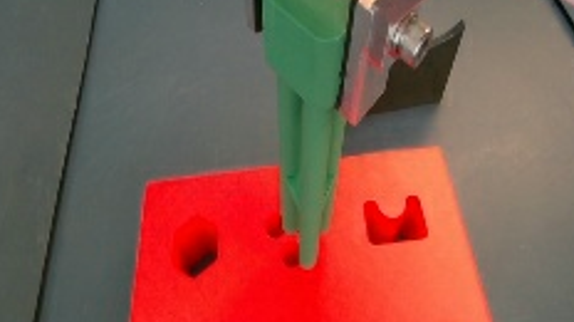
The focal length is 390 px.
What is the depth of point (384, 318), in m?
0.246
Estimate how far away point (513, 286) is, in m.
0.304
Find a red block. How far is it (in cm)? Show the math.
Location: (394, 315)
Endpoints: (134, 295), (483, 295)
Size in pixels = 483 - 134 = 349 px
True size ≈ 23.0 cm
Distance = focal length × true size / size in pixels = 390 × 23.0 / 349 = 25.7 cm
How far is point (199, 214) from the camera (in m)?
0.285
